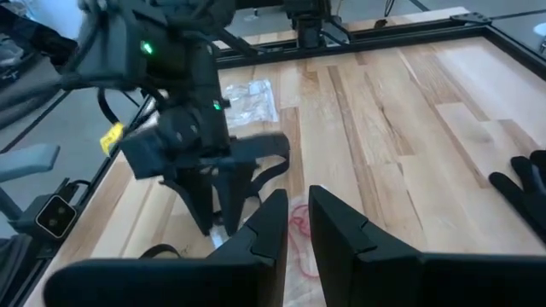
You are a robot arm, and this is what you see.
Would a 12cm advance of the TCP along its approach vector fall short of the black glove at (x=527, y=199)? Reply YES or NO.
YES
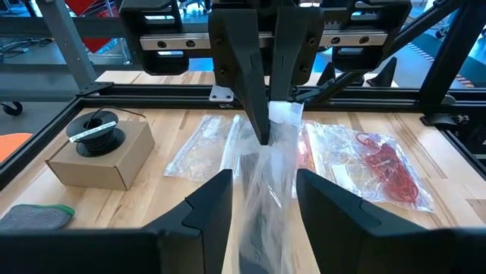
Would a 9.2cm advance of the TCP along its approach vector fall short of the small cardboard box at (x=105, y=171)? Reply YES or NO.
YES
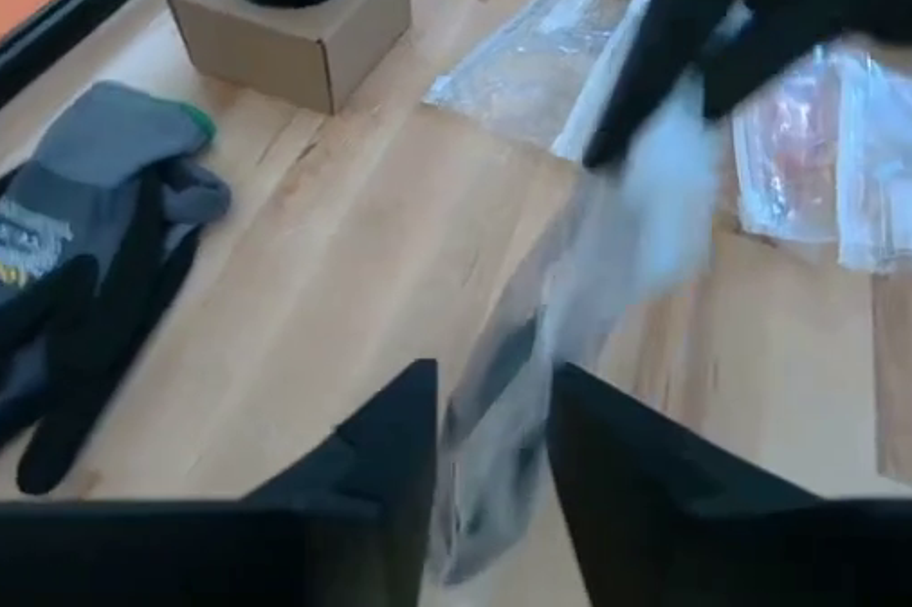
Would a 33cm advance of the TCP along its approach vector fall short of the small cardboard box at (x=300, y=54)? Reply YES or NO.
NO
